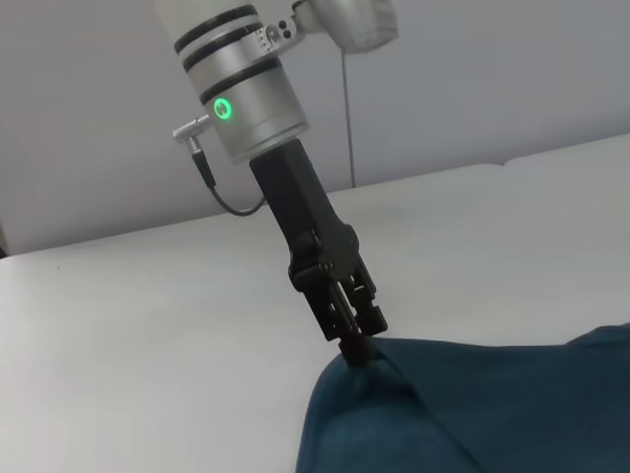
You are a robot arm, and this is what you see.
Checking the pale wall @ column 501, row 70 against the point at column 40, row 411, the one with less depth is the point at column 40, row 411.
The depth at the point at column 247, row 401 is 515 mm.
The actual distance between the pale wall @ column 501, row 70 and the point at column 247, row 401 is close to 519 mm.
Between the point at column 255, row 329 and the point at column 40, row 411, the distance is 172 mm.
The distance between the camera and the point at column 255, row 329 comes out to 598 mm.
